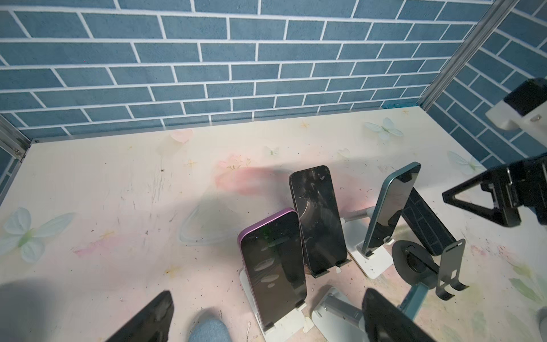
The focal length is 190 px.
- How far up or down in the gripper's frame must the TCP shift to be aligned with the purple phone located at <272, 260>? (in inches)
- Down 3.0 inches.
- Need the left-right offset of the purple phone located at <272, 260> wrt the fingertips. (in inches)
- Right 0.4 inches.
